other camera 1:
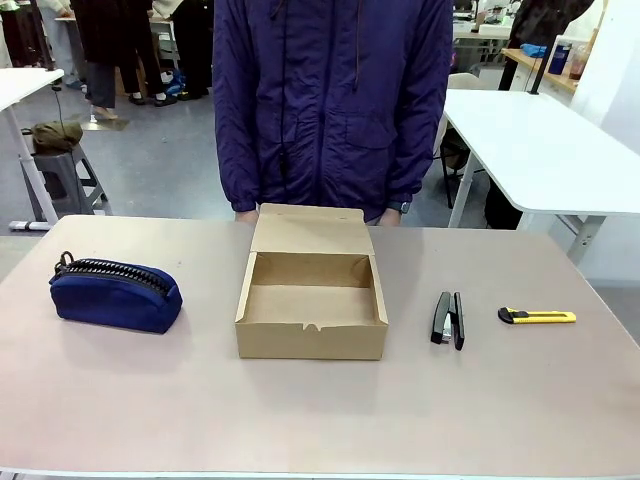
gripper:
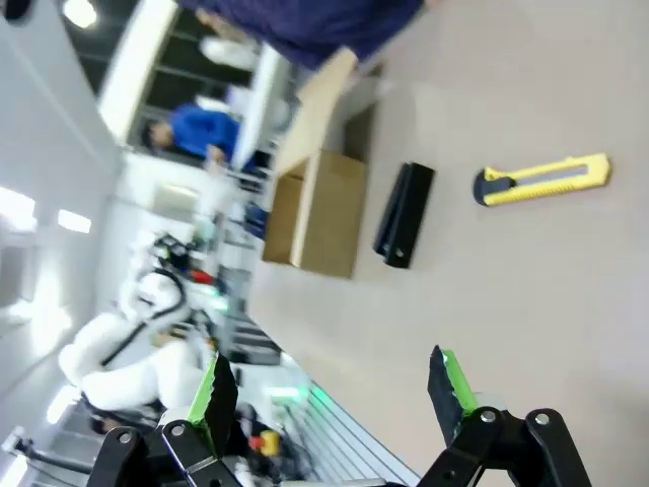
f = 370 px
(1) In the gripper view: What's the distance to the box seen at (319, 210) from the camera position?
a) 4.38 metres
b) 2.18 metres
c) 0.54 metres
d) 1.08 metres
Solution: c
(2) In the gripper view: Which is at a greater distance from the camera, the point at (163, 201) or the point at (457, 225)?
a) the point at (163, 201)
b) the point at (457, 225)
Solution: a
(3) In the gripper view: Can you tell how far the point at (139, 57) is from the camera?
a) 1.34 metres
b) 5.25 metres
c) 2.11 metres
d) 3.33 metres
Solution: b
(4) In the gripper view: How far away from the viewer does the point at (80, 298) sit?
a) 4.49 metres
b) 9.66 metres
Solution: a
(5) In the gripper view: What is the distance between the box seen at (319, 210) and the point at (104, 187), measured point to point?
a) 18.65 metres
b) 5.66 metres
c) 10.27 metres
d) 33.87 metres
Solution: b
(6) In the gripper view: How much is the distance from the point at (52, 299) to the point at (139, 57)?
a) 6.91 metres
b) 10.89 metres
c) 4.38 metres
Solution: c
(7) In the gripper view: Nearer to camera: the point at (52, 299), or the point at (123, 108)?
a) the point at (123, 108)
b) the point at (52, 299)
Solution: b
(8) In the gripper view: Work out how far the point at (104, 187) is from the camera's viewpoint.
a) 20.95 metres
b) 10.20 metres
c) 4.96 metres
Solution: c
